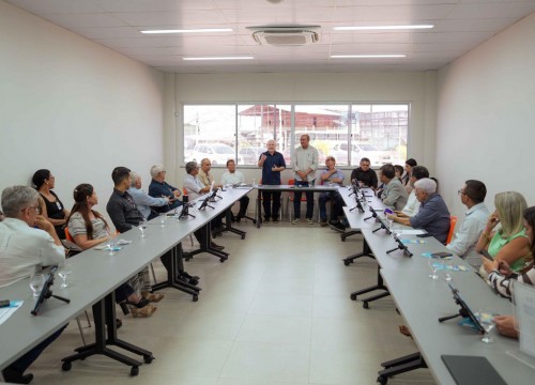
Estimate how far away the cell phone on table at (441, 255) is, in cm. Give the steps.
Opposite edges: (430, 254), (452, 254)
Actual span ≈ 16.9 cm
Apparent span = 452 - 430 = 22 px
Focal length ≈ 470 px
Distance from the camera = focal length · actual span / apparent span = 470 · 16.9 / 22 = 361.0 cm
